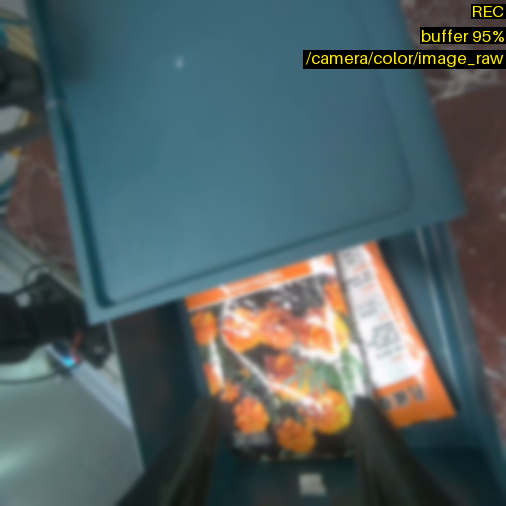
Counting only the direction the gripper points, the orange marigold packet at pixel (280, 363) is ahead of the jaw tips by 3 in.
